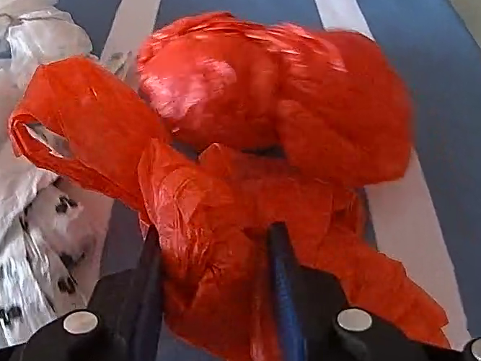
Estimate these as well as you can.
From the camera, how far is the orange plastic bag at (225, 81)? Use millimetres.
Somewhere near 162 millimeters.
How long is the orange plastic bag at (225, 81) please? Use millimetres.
My estimate is 111 millimeters.
